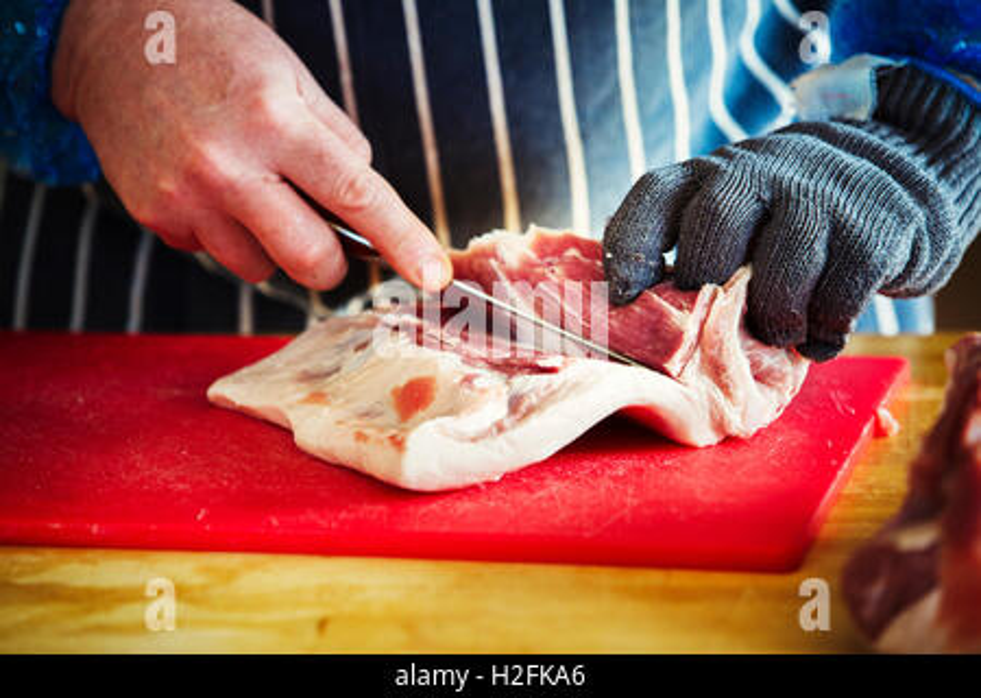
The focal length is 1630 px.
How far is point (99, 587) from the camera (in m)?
0.563
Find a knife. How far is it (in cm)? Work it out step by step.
Location: (476, 293)
Edges: (328, 223), (646, 367)
Apparent span = sqrt((646 - 328)^2 + (367 - 223)^2) = 349 px
Physical span: about 15.0 cm
Distance from the camera = focal length * physical span / apparent span = 1630 * 15.0 / 349 = 70.1 cm
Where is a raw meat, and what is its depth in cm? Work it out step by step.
Location: (513, 391)
Edges: (212, 400), (805, 360)
Apparent span = sqrt((805 - 212)^2 + (400 - 360)^2) = 594 px
Physical span: about 23.3 cm
Distance from the camera = focal length * physical span / apparent span = 1630 * 23.3 / 594 = 63.9 cm
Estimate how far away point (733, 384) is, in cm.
63.7
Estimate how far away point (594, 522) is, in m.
0.576
